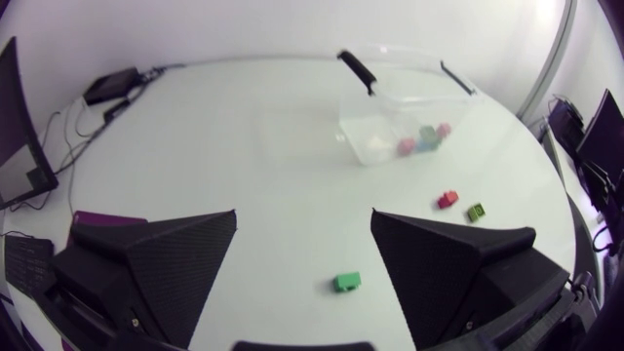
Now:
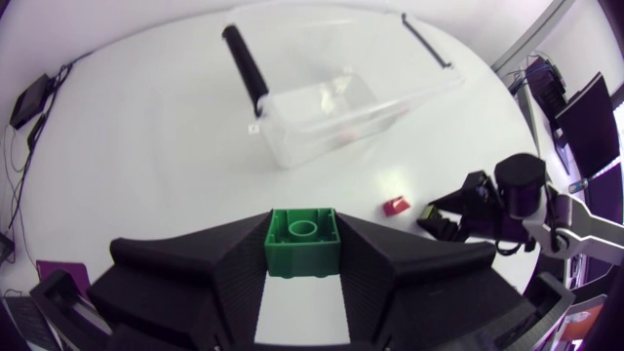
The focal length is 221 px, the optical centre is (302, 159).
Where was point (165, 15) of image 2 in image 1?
[257, 54]
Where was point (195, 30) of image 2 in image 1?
[284, 71]
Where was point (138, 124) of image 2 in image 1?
[239, 123]
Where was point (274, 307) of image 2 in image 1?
[351, 274]
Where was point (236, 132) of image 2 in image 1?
[325, 138]
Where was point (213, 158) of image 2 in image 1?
[307, 152]
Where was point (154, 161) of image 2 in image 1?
[254, 148]
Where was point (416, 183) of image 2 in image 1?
[461, 188]
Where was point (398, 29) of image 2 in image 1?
[438, 74]
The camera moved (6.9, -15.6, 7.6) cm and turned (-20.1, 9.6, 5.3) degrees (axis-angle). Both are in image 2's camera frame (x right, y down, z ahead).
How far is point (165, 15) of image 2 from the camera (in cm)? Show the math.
In image 1: (257, 54)
Lens distortion: too large to triangulate
Estimated depth ~ 39.9 cm
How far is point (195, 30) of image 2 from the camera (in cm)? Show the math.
In image 1: (284, 71)
Lens distortion: too large to triangulate
Estimated depth ~ 41.9 cm
